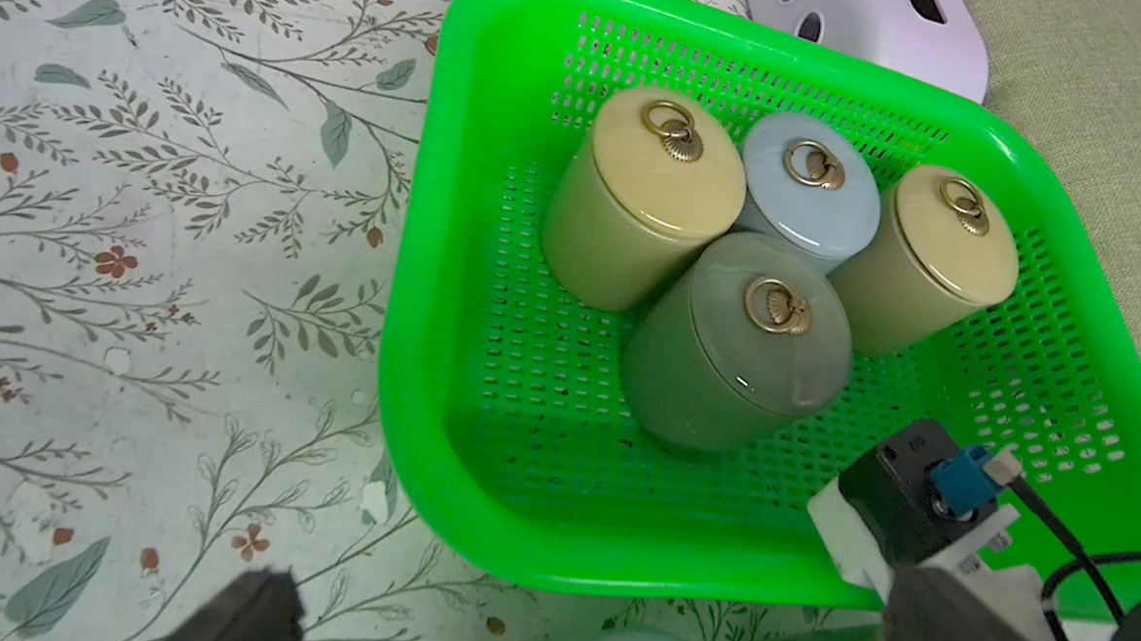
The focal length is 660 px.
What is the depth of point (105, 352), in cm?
26.4
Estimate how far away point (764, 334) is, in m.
0.269
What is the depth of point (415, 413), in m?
0.202
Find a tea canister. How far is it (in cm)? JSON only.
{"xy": [652, 191], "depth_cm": 28.5}
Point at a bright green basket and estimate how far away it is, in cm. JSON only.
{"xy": [541, 484], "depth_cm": 29.6}
